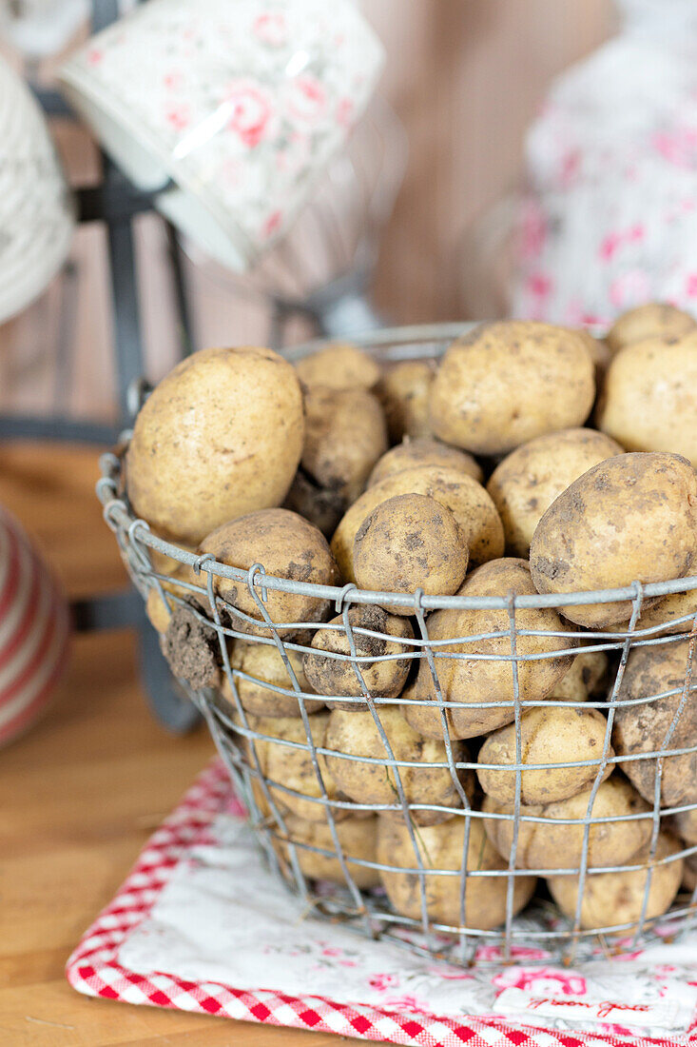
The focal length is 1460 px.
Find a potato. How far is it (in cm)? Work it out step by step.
Location: (216, 441)
Opposite edges: (148, 523), (282, 359)
Apparent size = sqrt((282 - 148)^2 + (523 - 359)^2) = 212 px
Physical size ≈ 7.2 cm
Distance from the camera = focal length * physical size / apparent size = 1460 * 7.2 / 212 = 49.6 cm
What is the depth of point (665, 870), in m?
0.48
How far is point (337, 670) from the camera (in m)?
0.45
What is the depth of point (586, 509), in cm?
43.4
